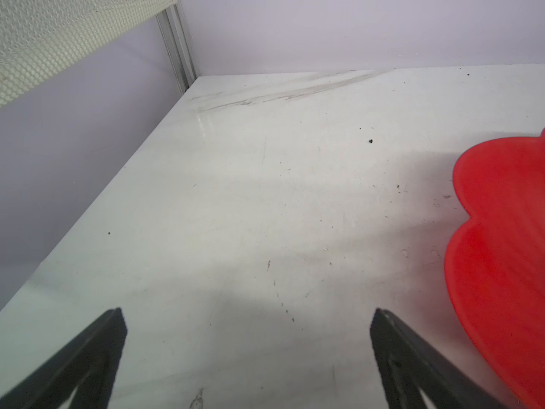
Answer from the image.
If the hand keeps moving straight where it points, how far until the fingertips are level with the red scalloped fruit bowl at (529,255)? Give it in m. Number only. 0.054
Could you work out how far sideways the hand needs to shift to line up with the red scalloped fruit bowl? Give it in m. Number only. Use signs: + is right. +0.171
